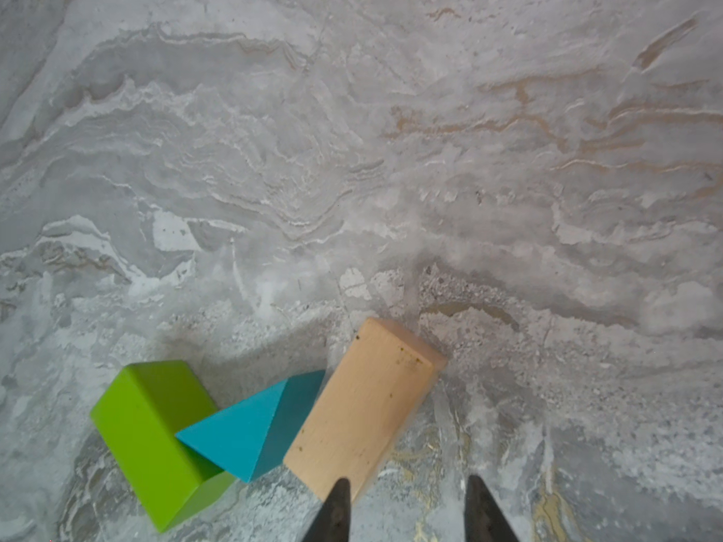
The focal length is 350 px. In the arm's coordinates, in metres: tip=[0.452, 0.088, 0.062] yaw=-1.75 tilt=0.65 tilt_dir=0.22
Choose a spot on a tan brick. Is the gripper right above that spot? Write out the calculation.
Tan brick: at (369, 408)
Spot straight below the gripper: (445, 451)
Error right in the image: about -0.020 m
Error up in the image: about 0.019 m
Image right, in the arm's axes = (cos(yaw), sin(yaw)) = (cos(-1.75), sin(-1.75)) = (-0.178, -0.984)
Image up, in the arm's axes = (-sin(yaw), cos(yaw)) = (0.984, -0.178)
Move = error right * image right + error up * image up = -0.020 * (-0.178, -0.984) + 0.019 * (0.984, -0.178) = (0.022, 0.016) m
Goal = tip + move = (0.452, 0.088) + (0.022, 0.016) = (0.474, 0.104) m
Length of the move = sqrt(0.022^2 + 0.016^2) = 0.027 m
Lined up (within 0.02 m)? 0.027 >= 0.02, so no
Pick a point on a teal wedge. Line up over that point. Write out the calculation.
Teal wedge: at (251, 428)
Spot straight below the gripper: (445, 451)
Error right in the image: about -0.069 m
Error up in the image: about 0.009 m
Image right, in the arm's axes = (cos(yaw), sin(yaw)) = (cos(-1.75), sin(-1.75)) = (-0.178, -0.984)
Image up, in the arm's axes = (-sin(yaw), cos(yaw)) = (0.984, -0.178)
Move = error right * image right + error up * image up = -0.069 * (-0.178, -0.984) + 0.009 * (0.984, -0.178) = (0.021, 0.066) m
Goal = tip + move = (0.452, 0.088) + (0.021, 0.066) = (0.473, 0.154) m
Length of the move = sqrt(0.021^2 + 0.066^2) = 0.069 m
Already lined up (within 0.02 m)? 0.069 >= 0.02, so no
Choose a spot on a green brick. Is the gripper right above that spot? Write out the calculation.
Green brick: at (160, 434)
Spot straight below the gripper: (445, 451)
Error right in the image: about -0.109 m
Error up in the image: about 0.005 m
Image right, in the arm's axes = (cos(yaw), sin(yaw)) = (cos(-1.75), sin(-1.75)) = (-0.178, -0.984)
Image up, in the arm's axes = (-sin(yaw), cos(yaw)) = (0.984, -0.178)
Move = error right * image right + error up * image up = -0.109 * (-0.178, -0.984) + 0.005 * (0.984, -0.178) = (0.024, 0.106) m
Goal = tip + move = (0.452, 0.088) + (0.024, 0.106) = (0.476, 0.194) m
Length of the move = sqrt(0.024^2 + 0.106^2) = 0.109 m
Lined up (within 0.02 m)? 0.109 >= 0.02, so no
